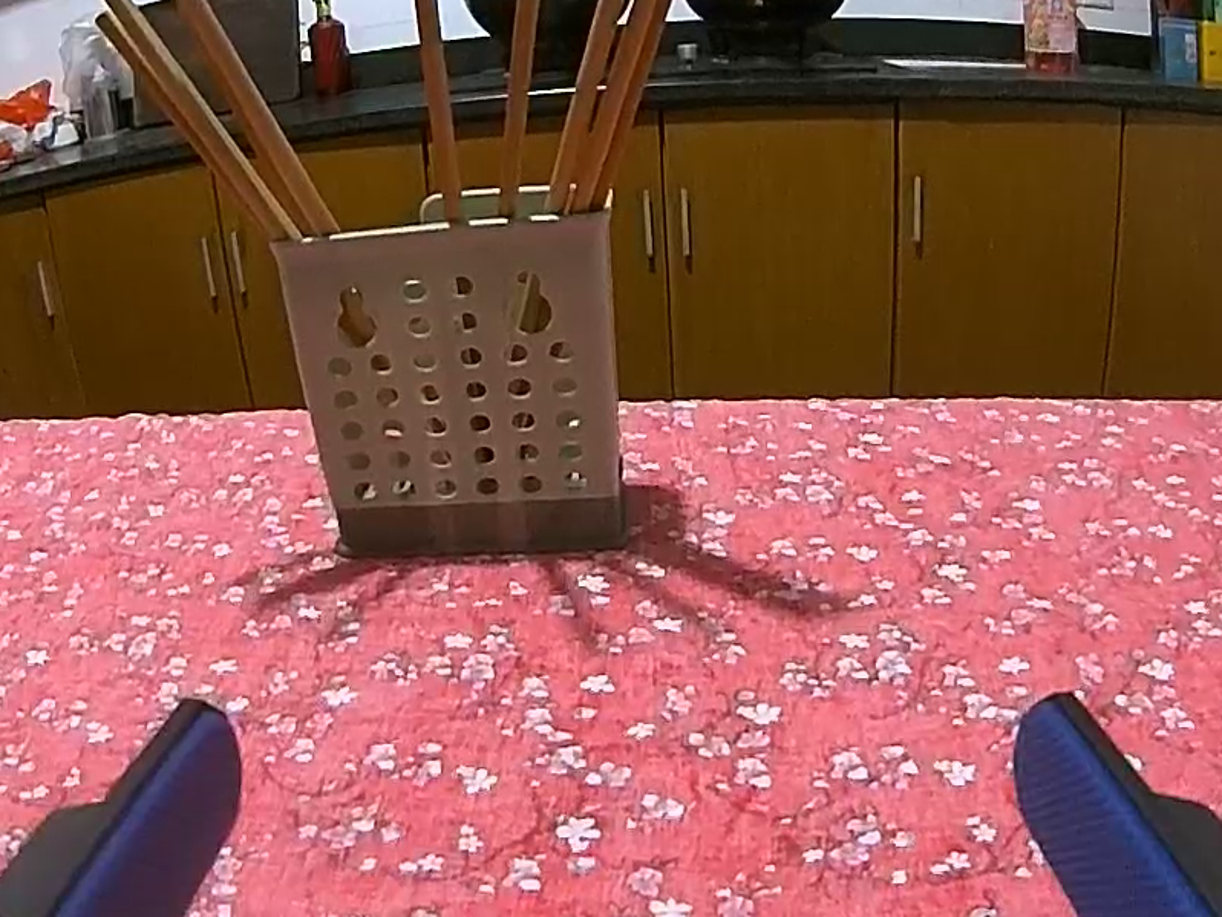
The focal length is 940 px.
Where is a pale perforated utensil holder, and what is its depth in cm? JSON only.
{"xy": [460, 358], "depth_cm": 36.2}
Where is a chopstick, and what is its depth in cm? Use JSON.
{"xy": [280, 166], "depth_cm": 32.1}
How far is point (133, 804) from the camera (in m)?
0.081
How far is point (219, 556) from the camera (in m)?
0.406
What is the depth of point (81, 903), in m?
0.066
